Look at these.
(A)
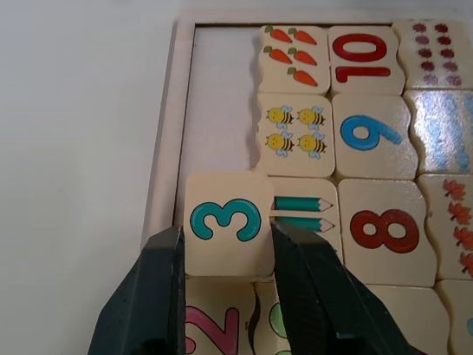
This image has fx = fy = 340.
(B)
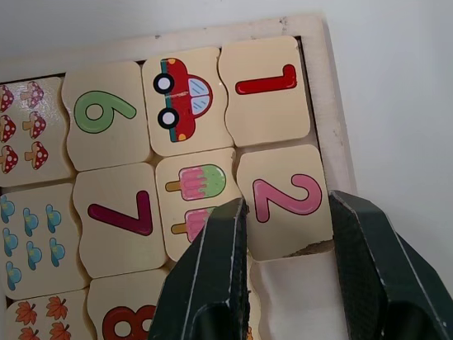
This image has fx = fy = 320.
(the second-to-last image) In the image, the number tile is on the right.
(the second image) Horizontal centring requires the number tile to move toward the right.
